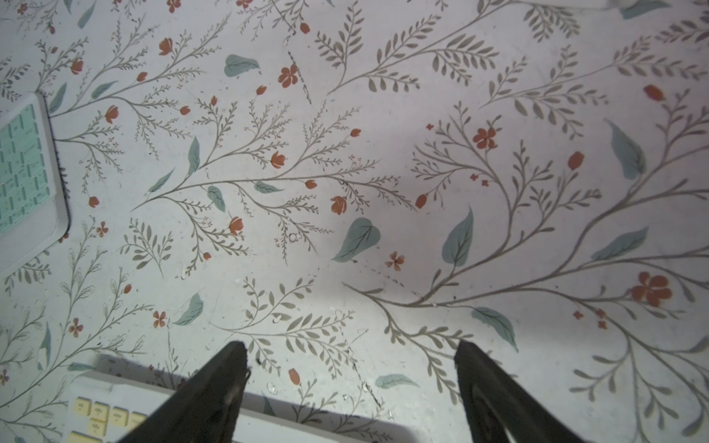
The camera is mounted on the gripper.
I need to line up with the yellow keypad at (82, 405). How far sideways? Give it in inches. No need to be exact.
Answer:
8 inches to the left.
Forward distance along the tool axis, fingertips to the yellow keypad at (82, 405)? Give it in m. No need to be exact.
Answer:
0.04 metres.
